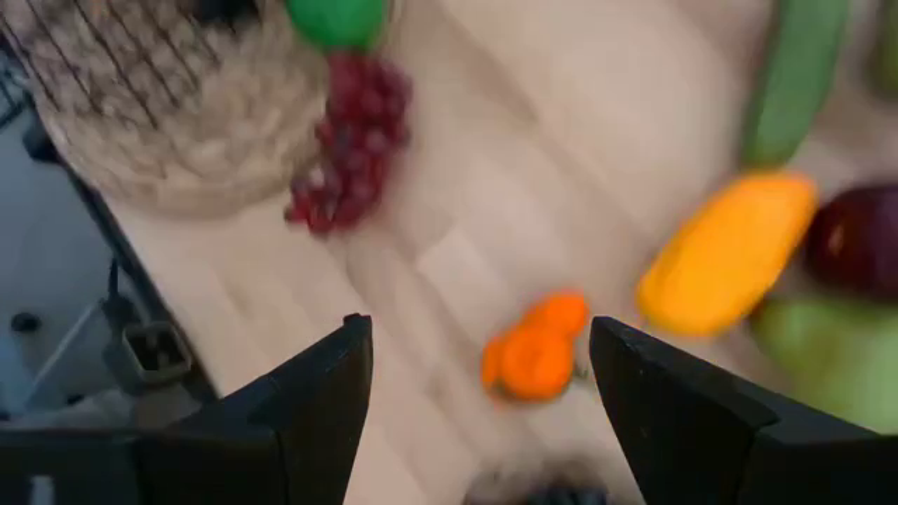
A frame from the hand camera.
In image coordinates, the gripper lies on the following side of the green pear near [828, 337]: left.
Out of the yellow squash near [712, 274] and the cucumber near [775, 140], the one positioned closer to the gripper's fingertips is the yellow squash.
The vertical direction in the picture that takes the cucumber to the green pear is down.
